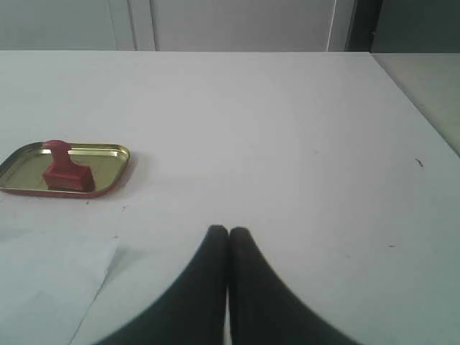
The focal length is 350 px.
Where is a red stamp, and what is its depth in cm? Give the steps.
Pixel: (65, 167)
Opposite edges: (69, 144), (69, 190)
Apparent size = 190 - 144 = 46 px
True size ~ 5.1 cm
Distance from the camera = focal length * true size / apparent size = 350 * 5.1 / 46 = 38.8 cm
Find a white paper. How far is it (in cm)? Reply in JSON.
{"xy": [43, 288], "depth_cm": 28.9}
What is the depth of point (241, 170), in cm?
40.4
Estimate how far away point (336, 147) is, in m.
0.437
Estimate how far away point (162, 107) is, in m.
0.524
